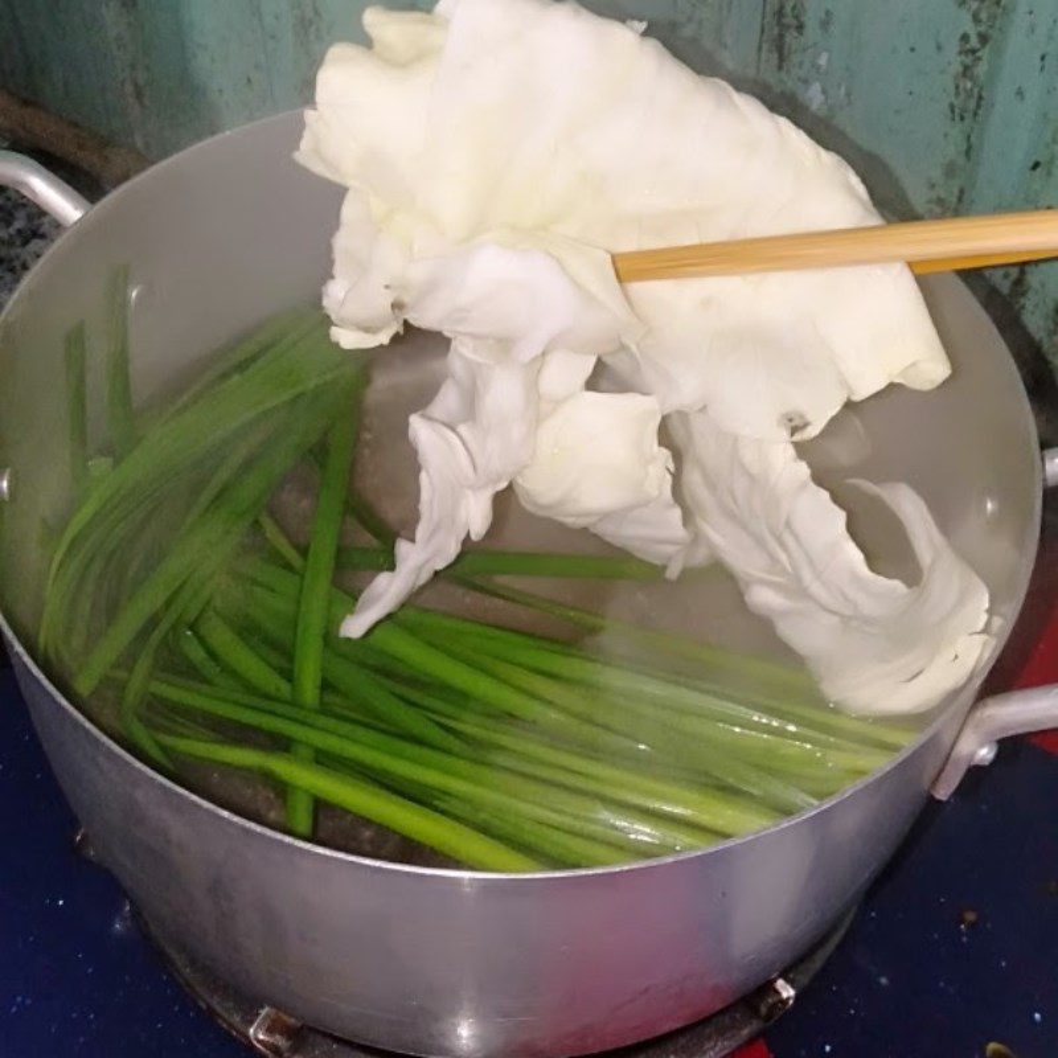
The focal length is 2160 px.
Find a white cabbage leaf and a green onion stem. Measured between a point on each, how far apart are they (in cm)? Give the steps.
White cabbage leaf: at (833, 573), depth ≈ 53.2 cm
Green onion stem: at (319, 598), depth ≈ 57.6 cm
Difference in the image plane ≈ 13.1 cm
Depth difference = 57.6 - 53.2 = 4.4 cm
Total distance = sqrt(difference in the image plane^2 + depth difference^2) = sqrt(13.1^2 + 4.4^2) = 13.8 cm
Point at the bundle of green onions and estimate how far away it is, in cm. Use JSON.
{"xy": [423, 672], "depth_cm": 56.7}
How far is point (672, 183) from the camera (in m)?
0.492
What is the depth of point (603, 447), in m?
0.531
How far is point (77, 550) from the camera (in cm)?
57.6
